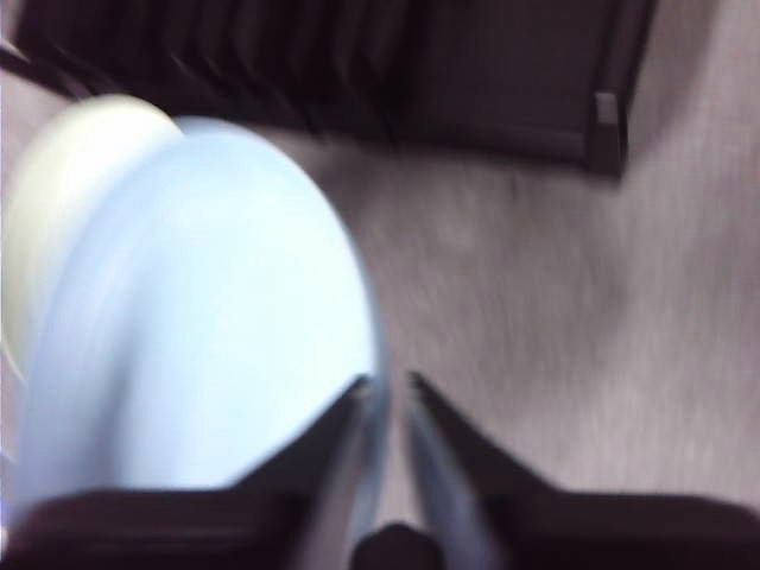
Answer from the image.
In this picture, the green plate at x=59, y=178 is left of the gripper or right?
left
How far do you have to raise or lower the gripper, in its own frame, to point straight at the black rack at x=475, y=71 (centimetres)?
up by 7.4 cm
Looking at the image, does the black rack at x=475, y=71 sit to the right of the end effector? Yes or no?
yes
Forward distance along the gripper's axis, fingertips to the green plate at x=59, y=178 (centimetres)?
18.7 cm
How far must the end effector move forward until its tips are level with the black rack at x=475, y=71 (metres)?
0.187 m
